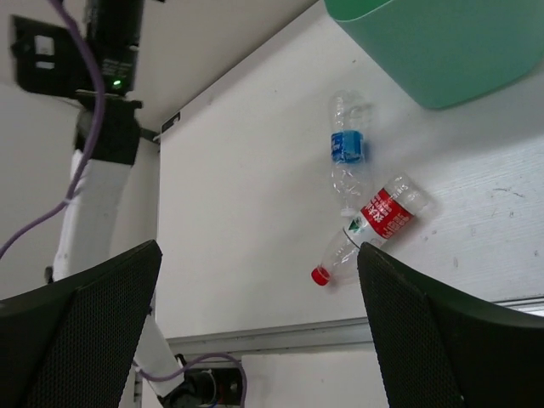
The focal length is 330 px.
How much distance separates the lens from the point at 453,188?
48.8 cm

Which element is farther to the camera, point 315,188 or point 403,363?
point 315,188

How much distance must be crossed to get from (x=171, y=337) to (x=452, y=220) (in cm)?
73.6

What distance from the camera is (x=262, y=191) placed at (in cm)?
75.4

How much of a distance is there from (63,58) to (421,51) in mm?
394

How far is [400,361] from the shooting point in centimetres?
9.8

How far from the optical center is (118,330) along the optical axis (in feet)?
0.362

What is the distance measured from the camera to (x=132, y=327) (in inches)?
4.75

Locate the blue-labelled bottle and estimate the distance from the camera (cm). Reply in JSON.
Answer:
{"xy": [348, 150], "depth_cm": 56.4}

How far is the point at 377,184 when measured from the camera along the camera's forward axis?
57.0 cm

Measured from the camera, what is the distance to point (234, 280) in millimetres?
757

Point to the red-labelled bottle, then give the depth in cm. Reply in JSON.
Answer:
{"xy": [384, 215], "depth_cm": 48.9}

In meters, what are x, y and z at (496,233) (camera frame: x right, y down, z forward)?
(0.301, 0.032, 0.441)

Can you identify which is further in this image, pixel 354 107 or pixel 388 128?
pixel 354 107

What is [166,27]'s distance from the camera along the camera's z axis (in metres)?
0.793

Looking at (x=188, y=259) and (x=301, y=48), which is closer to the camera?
(x=301, y=48)

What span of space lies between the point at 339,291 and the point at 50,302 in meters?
0.540

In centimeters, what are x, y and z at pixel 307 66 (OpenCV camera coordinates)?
(7.8, -31.7, 73.8)

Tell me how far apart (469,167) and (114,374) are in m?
0.515
